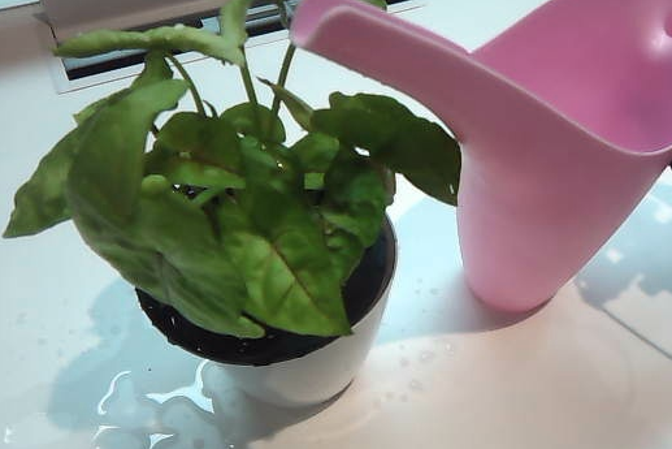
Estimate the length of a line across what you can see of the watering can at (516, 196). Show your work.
Real size ≈ 20.0 cm
Endpoints: (516, 24), (517, 312)
Apparent size = sqrt((517 - 516)^2 + (312 - 24)^2) = 288 px
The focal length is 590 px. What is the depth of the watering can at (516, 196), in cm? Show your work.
Depth = focal length * real size / apparent size = 590 * 20.0 / 288 = 41.0 cm
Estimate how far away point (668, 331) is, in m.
0.46
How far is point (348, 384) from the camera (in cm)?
42.2
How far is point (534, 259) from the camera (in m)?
0.37
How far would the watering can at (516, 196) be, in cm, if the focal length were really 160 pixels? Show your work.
Depth = focal length * real size / apparent size = 160 * 20.0 / 288 = 11.1 cm
